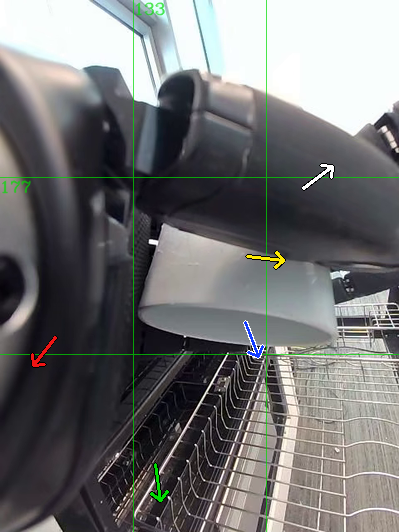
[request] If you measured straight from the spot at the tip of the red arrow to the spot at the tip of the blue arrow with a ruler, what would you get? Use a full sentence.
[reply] The straight-line distance between the spot at the tip of the red arrow and the spot at the tip of the blue arrow is 64.5 centimetres.
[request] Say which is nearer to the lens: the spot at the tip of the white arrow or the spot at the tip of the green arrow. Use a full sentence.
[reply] Between the spot at the tip of the white arrow and the spot at the tip of the green arrow, the one more in the foreground is the spot at the tip of the white arrow.
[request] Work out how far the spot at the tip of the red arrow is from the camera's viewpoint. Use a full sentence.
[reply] The depth of the spot at the tip of the red arrow is 3.9 centimetres.
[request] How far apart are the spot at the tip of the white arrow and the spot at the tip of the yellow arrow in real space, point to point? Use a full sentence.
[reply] Measured in 3D, the distance from the spot at the tip of the white arrow to the spot at the tip of the yellow arrow is 3.7 centimetres.
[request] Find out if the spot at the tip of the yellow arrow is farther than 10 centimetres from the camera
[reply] no
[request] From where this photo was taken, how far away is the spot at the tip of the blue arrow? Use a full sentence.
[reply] The spot at the tip of the blue arrow sits 62.3 centimetres from the camera.
